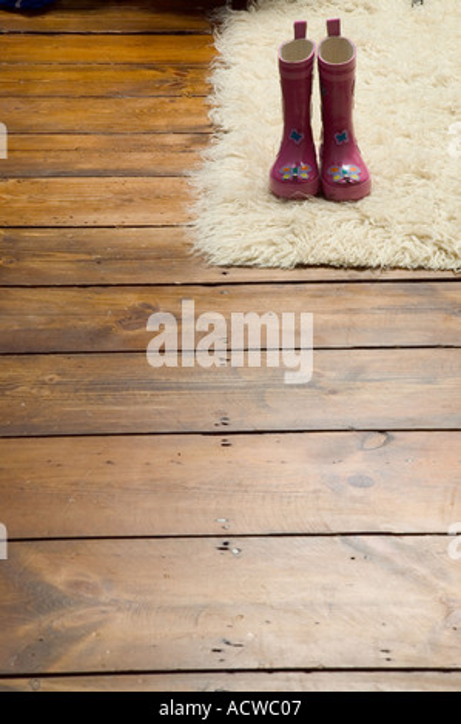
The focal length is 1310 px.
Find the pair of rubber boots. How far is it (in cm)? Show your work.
Position in the image: (335, 120)
Opposite edges: (326, 197), (327, 20)
Apparent span = sqrt((327 - 326)^2 + (197 - 20)^2) = 177 px
Physical span ≈ 23.8 cm
Distance from the camera = focal length * physical span / apparent span = 1310 * 23.8 / 177 = 176.1 cm
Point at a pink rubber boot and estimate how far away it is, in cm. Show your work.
Position in the image: (339, 120)
Opposite edges: (332, 20), (344, 201)
Apparent span = sqrt((344 - 332)^2 + (201 - 20)^2) = 181 px
Physical span ≈ 24.2 cm
Distance from the camera = focal length * physical span / apparent span = 1310 * 24.2 / 181 = 175.1 cm
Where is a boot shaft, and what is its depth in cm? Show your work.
Position in the image: (336, 80)
Opposite edges: (335, 20), (339, 142)
Apparent span = sqrt((339 - 335)^2 + (142 - 20)^2) = 122 px
Physical span ≈ 16.2 cm
Distance from the camera = focal length * physical span / apparent span = 1310 * 16.2 / 122 = 174.0 cm
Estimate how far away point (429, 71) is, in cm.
208.3
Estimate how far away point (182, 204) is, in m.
1.81
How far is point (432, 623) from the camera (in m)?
1.29
